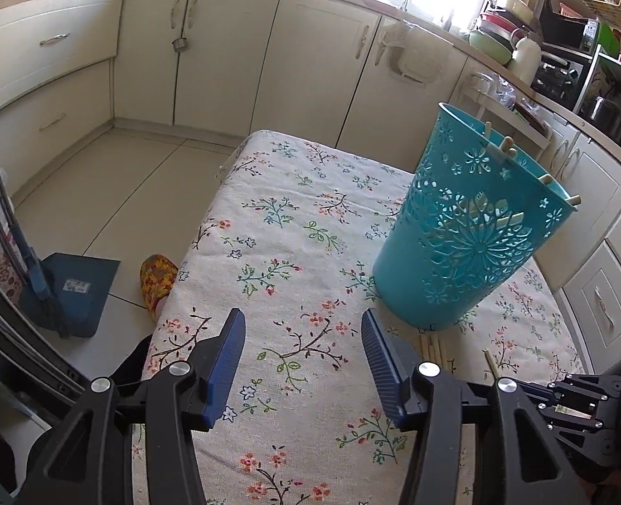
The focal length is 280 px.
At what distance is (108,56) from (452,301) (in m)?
1.420

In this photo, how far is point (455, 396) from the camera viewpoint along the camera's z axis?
0.207ft

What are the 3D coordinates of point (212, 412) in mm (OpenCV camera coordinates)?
(-28, 46, 68)

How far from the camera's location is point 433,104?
920 mm

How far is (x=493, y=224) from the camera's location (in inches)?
5.46

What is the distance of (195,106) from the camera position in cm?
100.8

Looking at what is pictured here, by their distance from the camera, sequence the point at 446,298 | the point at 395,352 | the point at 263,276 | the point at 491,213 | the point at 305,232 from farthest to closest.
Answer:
1. the point at 305,232
2. the point at 263,276
3. the point at 446,298
4. the point at 491,213
5. the point at 395,352

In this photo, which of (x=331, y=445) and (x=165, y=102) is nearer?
(x=331, y=445)

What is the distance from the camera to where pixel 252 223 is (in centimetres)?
25.3

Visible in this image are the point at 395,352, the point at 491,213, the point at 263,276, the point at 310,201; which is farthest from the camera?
the point at 310,201

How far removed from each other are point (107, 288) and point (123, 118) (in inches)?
37.72

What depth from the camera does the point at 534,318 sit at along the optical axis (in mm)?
276

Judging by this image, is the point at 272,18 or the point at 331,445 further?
the point at 272,18

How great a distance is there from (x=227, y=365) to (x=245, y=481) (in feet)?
0.286

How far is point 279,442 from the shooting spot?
0.439ft

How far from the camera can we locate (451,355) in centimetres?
21.2

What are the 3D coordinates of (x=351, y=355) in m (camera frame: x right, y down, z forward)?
(0.030, 0.074, 0.189)

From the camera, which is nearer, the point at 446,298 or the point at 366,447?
the point at 366,447

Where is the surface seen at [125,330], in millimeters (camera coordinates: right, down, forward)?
(-425, 184, 527)

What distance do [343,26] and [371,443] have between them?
3.641ft

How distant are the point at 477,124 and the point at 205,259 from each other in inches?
10.44

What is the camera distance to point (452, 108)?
0.185 meters

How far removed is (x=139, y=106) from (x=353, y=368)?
1372 mm
